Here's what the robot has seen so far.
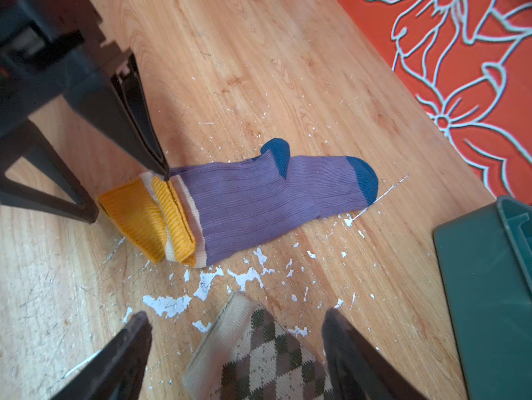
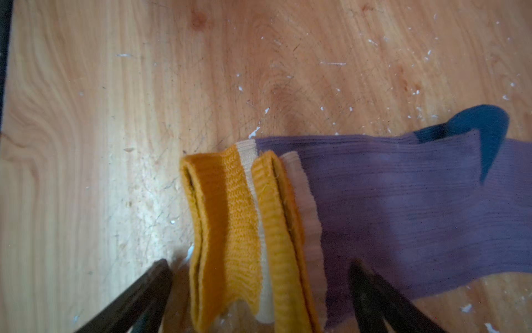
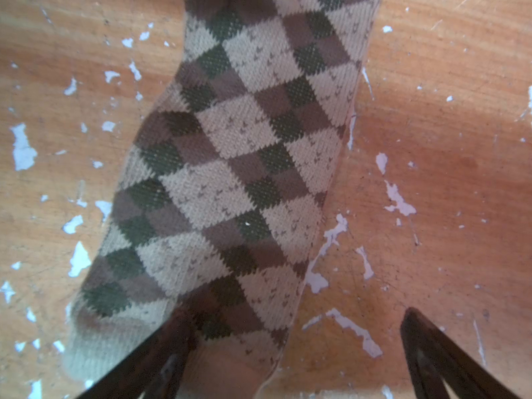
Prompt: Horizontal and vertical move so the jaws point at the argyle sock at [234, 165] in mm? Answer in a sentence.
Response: To aim the arm at the argyle sock at [234, 165], jog it 27mm to the left and 52mm up.

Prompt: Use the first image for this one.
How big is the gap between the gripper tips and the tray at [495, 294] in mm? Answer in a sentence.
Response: The gap between the jaw tips and the tray at [495, 294] is about 309mm.

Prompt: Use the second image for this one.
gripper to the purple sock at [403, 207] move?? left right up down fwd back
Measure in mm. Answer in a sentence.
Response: The gripper-frame move from the fingertips to the purple sock at [403, 207] is 94mm to the right, 9mm up and 32mm forward.

